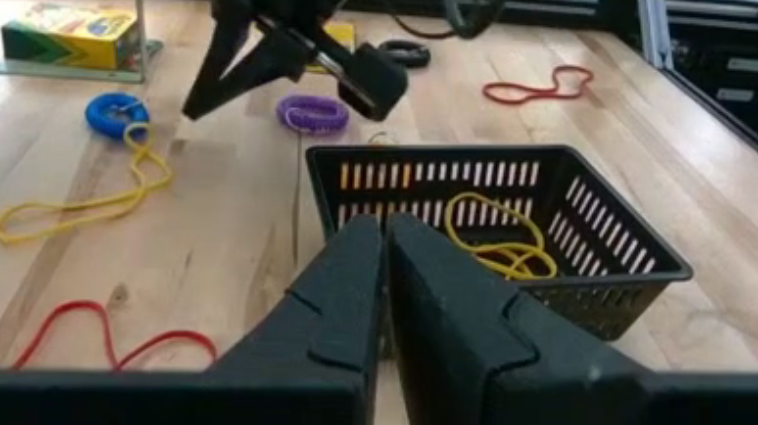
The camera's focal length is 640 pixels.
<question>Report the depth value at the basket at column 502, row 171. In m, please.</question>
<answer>0.37 m</answer>
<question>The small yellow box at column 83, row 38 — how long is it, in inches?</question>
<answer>4 in</answer>
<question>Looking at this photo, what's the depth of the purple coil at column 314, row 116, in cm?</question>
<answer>48 cm</answer>
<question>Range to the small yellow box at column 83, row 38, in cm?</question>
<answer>53 cm</answer>
